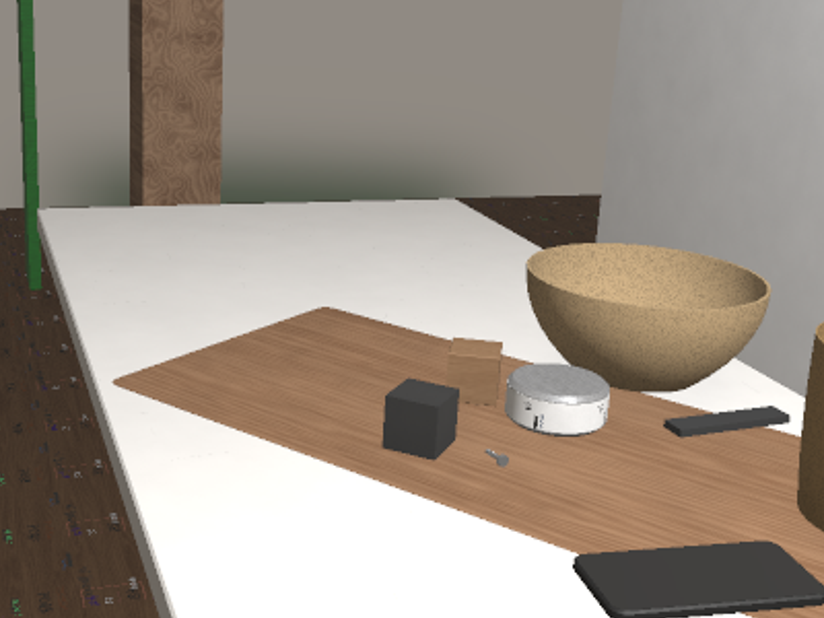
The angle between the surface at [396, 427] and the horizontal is 90°.
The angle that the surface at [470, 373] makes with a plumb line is 0°.
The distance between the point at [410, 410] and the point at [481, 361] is 12.5cm.
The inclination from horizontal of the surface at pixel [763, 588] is 1°.
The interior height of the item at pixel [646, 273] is 9.1cm.
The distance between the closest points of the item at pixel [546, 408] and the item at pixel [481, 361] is 0.9cm.
